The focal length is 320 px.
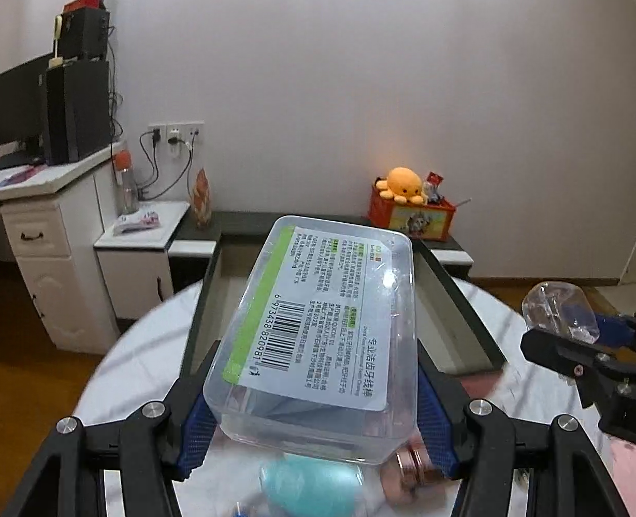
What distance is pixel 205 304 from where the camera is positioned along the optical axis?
29.5cm

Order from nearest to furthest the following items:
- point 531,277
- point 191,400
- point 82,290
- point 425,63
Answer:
1. point 191,400
2. point 82,290
3. point 425,63
4. point 531,277

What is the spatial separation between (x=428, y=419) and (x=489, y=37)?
164.8cm

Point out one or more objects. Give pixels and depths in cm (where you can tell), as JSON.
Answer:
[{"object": "white desk", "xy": [35, 181]}, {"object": "clear plastic box", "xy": [321, 331]}, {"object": "round table", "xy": [149, 352], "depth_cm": 28.1}]

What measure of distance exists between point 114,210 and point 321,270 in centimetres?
131.1

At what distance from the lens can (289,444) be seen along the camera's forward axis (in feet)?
0.273

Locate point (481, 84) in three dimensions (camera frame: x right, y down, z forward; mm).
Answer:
(762, -810, 1185)

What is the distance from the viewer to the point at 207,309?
0.987 feet

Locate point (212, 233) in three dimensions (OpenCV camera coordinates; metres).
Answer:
(-0.400, -0.096, 1.167)

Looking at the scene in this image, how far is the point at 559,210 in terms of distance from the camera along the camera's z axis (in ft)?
5.216

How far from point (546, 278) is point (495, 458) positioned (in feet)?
7.941

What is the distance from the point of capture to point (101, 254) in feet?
3.181

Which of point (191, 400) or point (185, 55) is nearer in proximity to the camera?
point (191, 400)

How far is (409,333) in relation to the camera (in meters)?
0.094

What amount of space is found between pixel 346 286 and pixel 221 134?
4.167 ft

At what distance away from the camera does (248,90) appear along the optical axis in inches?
44.06

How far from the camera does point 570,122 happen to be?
1.294 meters

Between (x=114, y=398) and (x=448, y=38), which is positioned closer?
(x=114, y=398)
